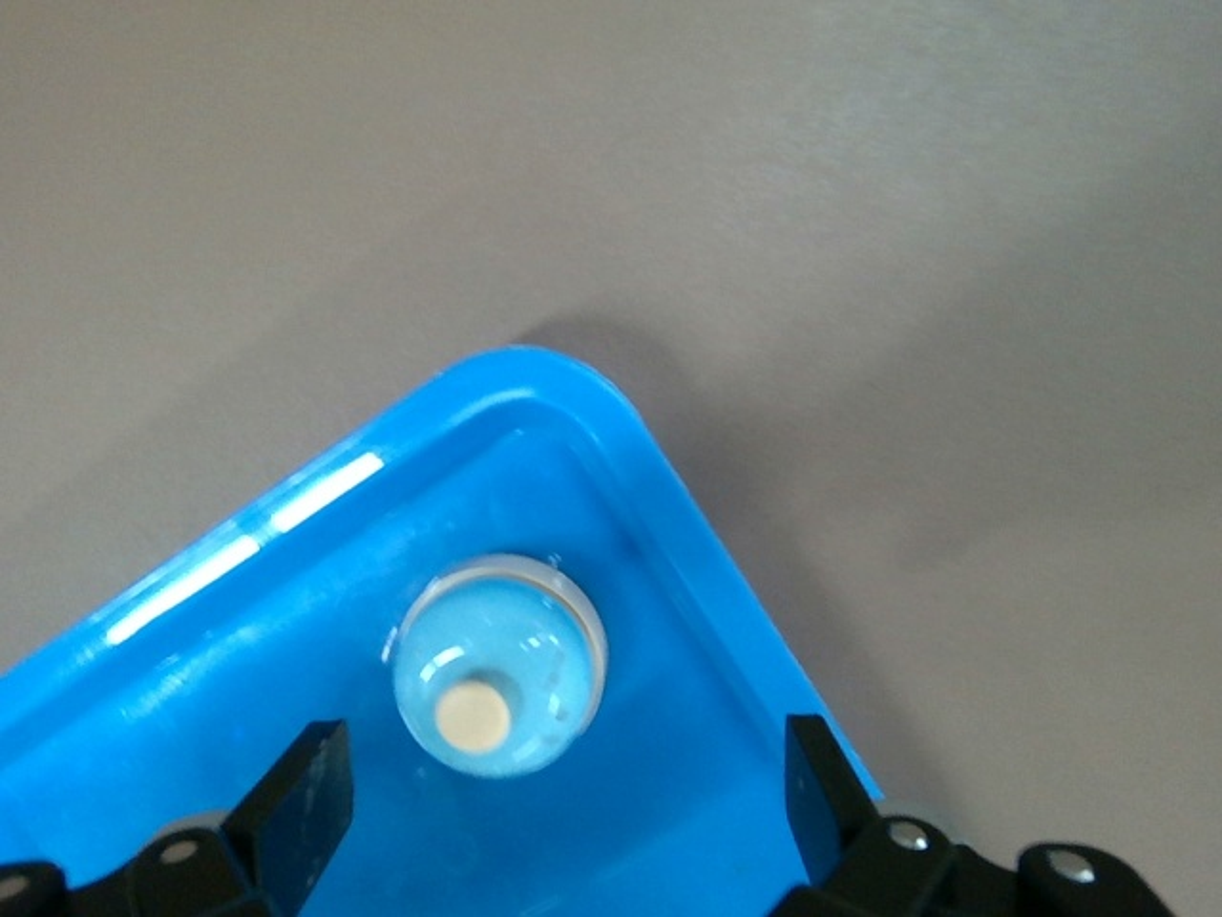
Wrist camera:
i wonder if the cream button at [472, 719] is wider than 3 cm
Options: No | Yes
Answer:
No
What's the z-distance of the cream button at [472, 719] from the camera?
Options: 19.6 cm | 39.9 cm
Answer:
19.6 cm
